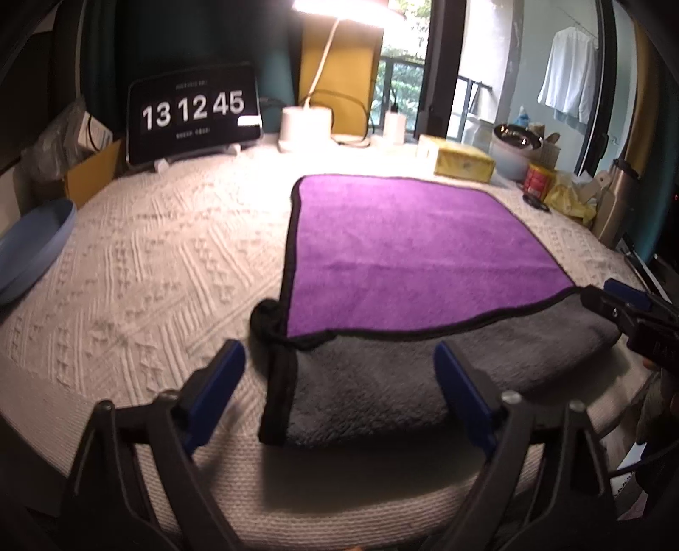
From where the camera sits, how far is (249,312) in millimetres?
156

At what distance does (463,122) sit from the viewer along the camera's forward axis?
1.904 m

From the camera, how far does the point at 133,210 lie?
0.239 metres

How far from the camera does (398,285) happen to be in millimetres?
178

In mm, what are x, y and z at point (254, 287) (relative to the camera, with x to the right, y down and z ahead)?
(-57, 9, 172)

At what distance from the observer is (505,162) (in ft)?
1.394

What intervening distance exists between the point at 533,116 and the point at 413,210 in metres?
2.595

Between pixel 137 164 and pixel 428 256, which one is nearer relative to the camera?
pixel 428 256

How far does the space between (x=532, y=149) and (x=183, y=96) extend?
706mm

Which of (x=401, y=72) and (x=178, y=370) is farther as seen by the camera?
(x=401, y=72)

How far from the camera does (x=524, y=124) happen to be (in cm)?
42.6

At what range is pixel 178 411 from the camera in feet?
0.200

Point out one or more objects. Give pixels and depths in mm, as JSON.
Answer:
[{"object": "desk", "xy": [149, 263], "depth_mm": 177}, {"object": "towel", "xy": [408, 254], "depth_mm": 207}]

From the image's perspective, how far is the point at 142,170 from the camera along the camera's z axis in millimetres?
336

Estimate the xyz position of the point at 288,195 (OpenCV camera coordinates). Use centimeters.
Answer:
(-5.4, -8.7, 27.8)

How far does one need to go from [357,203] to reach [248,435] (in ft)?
0.770

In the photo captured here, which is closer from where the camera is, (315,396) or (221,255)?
(315,396)

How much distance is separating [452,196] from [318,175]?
18.0cm
